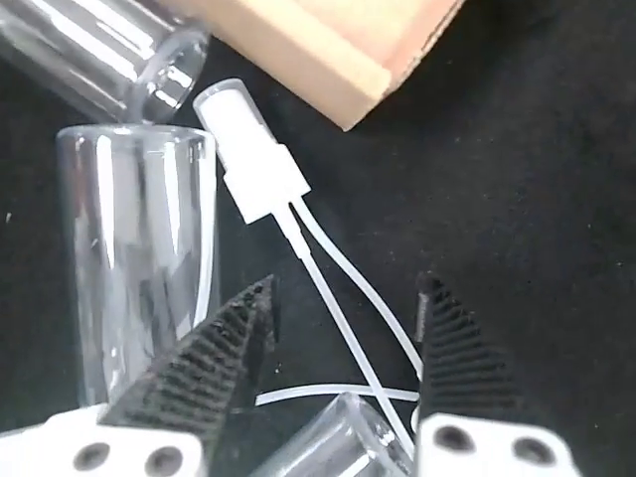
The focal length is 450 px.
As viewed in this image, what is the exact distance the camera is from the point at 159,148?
0.12 m

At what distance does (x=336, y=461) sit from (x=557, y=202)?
4.65 inches

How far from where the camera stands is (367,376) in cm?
15.8

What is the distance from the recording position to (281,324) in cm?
15.5

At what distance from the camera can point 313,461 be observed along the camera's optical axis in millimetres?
154

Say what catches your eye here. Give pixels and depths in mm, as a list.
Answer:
- topless bottle (134, 249): 130 mm

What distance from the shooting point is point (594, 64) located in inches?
6.04

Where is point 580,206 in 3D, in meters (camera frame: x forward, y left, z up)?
(0.158, -0.090, 0.011)

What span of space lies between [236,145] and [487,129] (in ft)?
0.28

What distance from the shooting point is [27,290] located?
0.478 ft

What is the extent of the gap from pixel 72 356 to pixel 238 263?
0.207ft

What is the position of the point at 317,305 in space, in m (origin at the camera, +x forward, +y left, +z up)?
(0.154, 0.003, -0.023)

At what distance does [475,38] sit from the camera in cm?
14.9

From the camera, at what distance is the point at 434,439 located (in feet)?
0.25

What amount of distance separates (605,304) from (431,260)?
0.07 meters
